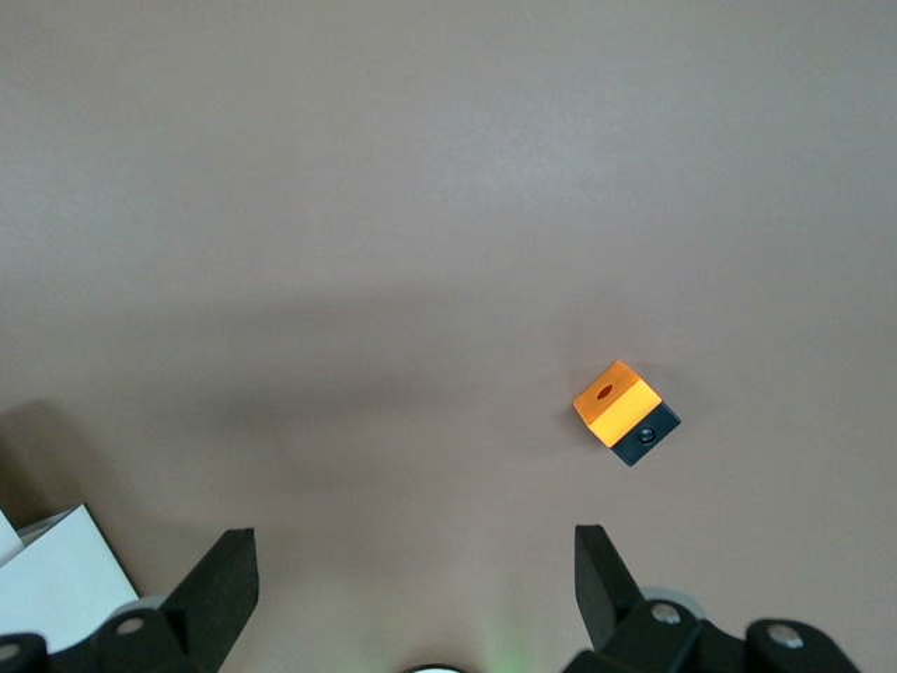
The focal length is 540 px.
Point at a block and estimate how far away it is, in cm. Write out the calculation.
Position in the image: (621, 410)
Endpoints: (596, 381), (655, 445)
Apparent size = sqrt((655 - 596)**2 + (445 - 381)**2) = 87 px
Physical size ~ 9.0 cm
Depth = focal length * physical size / apparent size = 540 * 9.0 / 87 = 55.9 cm
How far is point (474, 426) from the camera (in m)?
0.62
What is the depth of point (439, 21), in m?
0.53
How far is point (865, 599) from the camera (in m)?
0.67
